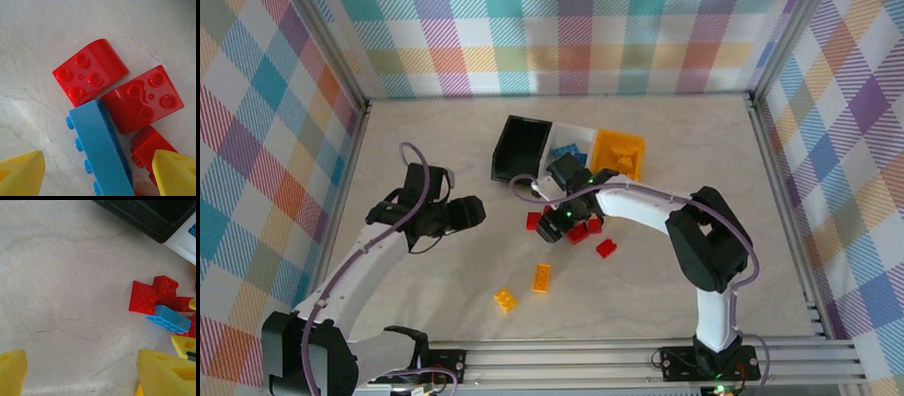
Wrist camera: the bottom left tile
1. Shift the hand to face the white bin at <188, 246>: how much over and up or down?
right: 6.1 inches / up: 1.3 inches
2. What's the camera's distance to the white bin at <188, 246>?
9.2 inches
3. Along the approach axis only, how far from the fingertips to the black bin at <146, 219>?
6.5 inches
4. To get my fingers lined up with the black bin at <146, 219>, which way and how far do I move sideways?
right: 3.3 inches
